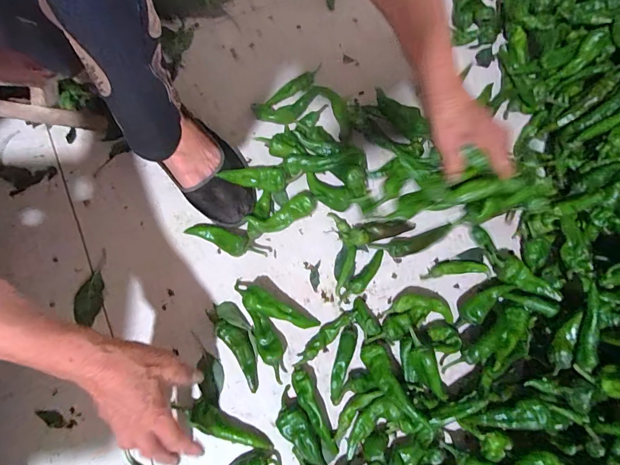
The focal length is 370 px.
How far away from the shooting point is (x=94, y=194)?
20.92 inches

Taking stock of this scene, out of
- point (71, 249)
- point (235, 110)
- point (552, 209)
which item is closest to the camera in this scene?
point (552, 209)

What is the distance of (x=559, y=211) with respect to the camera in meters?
0.452

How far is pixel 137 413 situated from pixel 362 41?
58.7 centimetres

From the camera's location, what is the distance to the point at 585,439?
0.391 metres

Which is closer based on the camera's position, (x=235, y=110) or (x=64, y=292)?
(x=64, y=292)

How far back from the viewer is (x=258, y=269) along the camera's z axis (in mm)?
498

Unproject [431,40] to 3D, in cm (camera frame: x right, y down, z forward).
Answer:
(12.3, -19.4, 37.5)

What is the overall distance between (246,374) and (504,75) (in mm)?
569

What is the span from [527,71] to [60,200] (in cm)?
70.2

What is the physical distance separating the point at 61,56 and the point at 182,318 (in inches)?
12.33

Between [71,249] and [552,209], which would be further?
[71,249]

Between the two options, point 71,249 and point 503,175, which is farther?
point 71,249

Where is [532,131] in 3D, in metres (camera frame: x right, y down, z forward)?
(0.324, -0.147, 0.536)

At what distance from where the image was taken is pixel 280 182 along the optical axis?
0.499 m

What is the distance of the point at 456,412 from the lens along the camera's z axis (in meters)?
0.412

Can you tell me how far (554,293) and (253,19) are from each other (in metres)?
0.602

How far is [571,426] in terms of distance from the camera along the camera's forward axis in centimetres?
40.7

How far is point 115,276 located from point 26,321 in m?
0.217

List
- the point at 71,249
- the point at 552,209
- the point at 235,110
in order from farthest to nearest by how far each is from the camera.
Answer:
the point at 235,110, the point at 71,249, the point at 552,209

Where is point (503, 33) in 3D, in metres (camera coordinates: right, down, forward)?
(0.312, -0.320, 0.595)

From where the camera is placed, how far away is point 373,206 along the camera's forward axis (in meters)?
0.521

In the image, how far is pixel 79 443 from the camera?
44.2 cm
